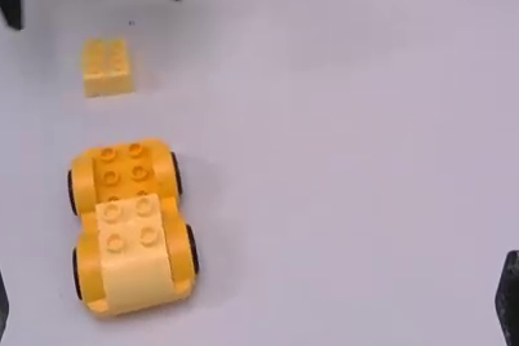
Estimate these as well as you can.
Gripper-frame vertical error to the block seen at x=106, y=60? Down: 5.5 centimetres
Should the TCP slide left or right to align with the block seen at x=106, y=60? Left
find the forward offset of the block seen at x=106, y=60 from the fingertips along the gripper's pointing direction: About 25.1 centimetres
